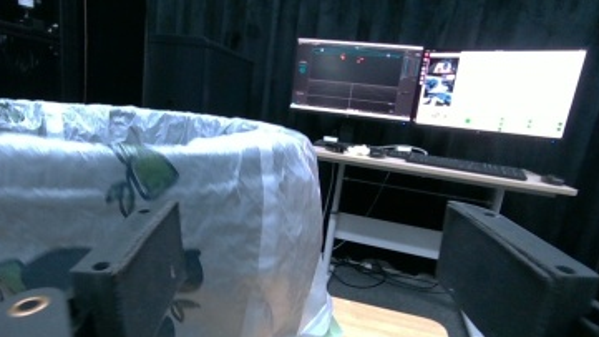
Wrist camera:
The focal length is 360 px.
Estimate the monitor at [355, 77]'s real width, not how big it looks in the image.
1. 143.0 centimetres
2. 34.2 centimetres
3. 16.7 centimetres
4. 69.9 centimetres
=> 2. 34.2 centimetres
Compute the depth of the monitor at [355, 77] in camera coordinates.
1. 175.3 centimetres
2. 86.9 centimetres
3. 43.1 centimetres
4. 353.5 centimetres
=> 1. 175.3 centimetres
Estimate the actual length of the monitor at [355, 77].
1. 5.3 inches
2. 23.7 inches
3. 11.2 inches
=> 2. 23.7 inches
